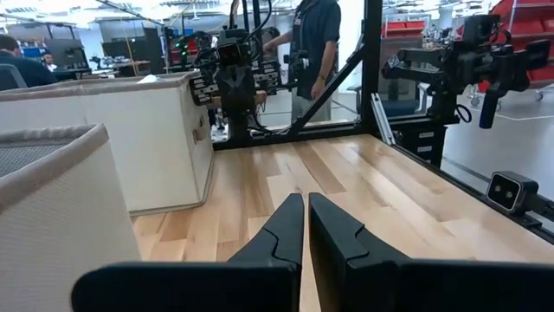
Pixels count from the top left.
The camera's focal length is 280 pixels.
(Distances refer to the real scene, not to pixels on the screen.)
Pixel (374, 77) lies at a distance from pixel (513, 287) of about 778 millimeters.
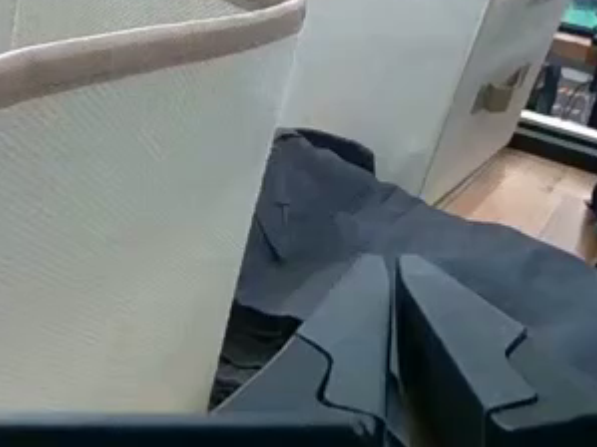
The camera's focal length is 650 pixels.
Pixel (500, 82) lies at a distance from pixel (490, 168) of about 136 millimeters.
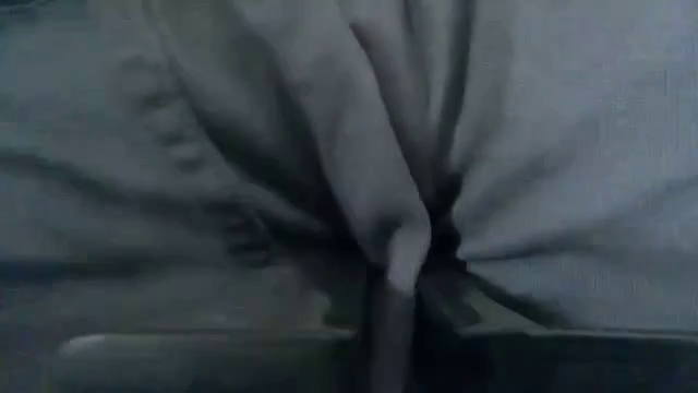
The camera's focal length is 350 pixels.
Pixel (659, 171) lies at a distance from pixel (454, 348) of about 69 millimeters.
